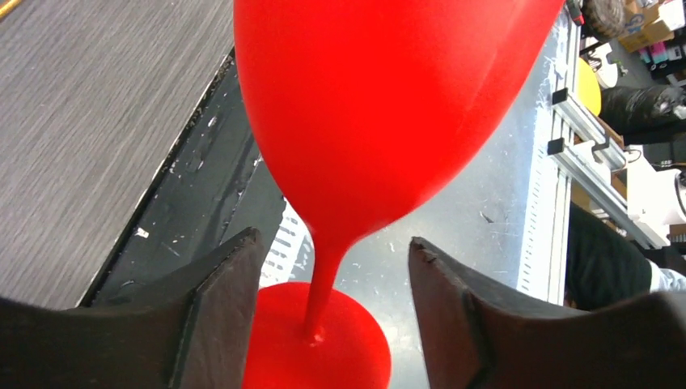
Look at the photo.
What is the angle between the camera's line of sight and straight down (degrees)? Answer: 34
